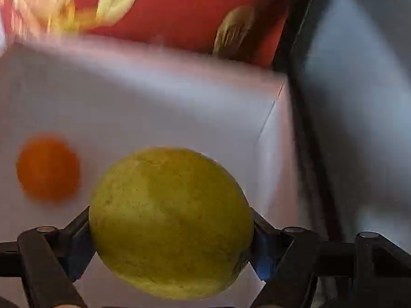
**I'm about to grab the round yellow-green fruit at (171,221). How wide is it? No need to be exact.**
about 5 centimetres

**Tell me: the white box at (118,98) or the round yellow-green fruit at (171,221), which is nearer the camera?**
the round yellow-green fruit

